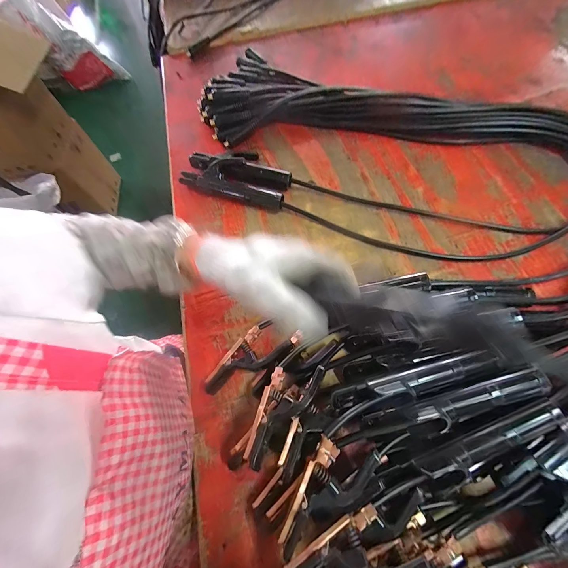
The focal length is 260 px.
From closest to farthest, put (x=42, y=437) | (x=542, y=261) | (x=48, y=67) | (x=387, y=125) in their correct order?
(x=42, y=437), (x=542, y=261), (x=387, y=125), (x=48, y=67)

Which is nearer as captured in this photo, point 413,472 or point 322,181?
point 413,472

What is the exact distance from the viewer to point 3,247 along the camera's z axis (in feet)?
0.563

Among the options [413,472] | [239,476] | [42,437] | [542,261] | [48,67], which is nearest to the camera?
[42,437]

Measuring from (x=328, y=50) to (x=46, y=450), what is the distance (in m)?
0.858

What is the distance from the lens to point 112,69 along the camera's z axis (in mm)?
1988

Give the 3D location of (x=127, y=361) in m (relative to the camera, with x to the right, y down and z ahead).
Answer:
(-0.124, 0.062, 0.206)

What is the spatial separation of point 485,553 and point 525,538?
43mm

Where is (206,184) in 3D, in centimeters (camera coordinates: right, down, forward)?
(-13.6, -17.6, 45.4)

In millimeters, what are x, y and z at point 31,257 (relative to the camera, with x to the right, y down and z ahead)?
(-187, -19, 191)

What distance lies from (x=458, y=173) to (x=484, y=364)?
0.357 meters

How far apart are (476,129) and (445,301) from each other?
382mm

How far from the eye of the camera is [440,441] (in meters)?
0.270

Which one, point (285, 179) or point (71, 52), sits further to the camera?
point (71, 52)

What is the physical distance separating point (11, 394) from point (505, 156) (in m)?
0.711

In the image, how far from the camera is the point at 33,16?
158.9cm

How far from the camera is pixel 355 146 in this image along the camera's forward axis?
50.6 cm

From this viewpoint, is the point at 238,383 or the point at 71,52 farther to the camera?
the point at 71,52

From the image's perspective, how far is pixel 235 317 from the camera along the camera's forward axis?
0.375m

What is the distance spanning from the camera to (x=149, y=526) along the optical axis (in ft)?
0.620

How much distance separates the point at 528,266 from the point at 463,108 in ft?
0.998

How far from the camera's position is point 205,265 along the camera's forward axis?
0.757 feet

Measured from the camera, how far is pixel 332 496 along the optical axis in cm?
24.3
